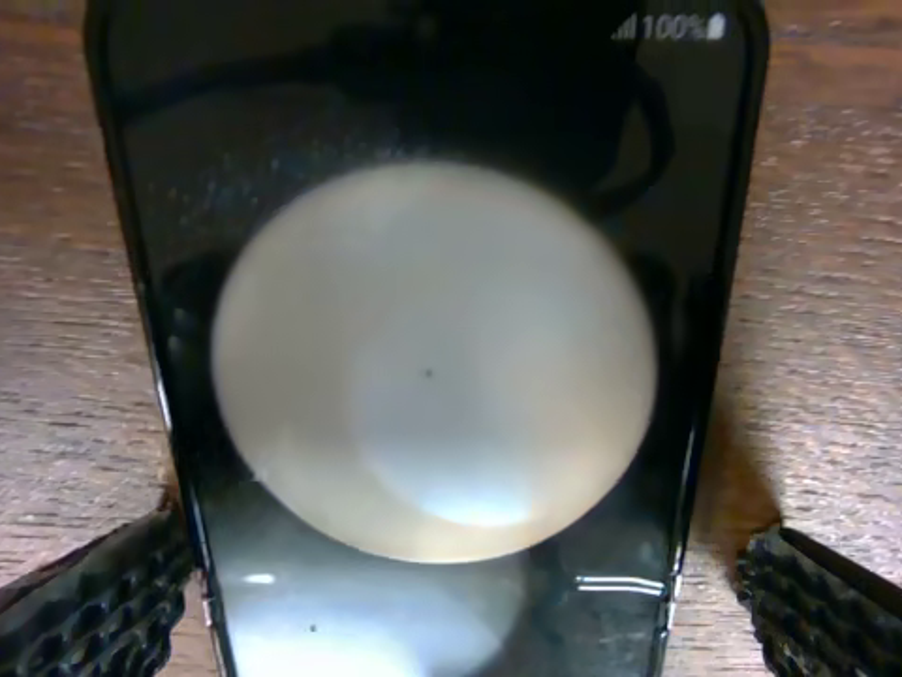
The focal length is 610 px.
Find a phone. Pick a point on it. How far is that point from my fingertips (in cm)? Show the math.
Where the fingertips would meet: pixel (474, 555), depth ≈ 9.5 cm
Phone: pixel (264, 94), depth ≈ 6.7 cm
Forward = object depth − fingertip depth = 6.7 − 9.5 = -2.8 cm
Right of the fingertips ≈ -2.3 cm
Down from the fingertips ≈ -6.1 cm
Straight-line distance = √(forward² + right² + down²) = √((-2.8)² + (-2.3)² + (-6.1)²) = 7.1 cm
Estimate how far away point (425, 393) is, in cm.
7.7
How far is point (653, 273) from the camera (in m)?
0.075
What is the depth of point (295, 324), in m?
0.075
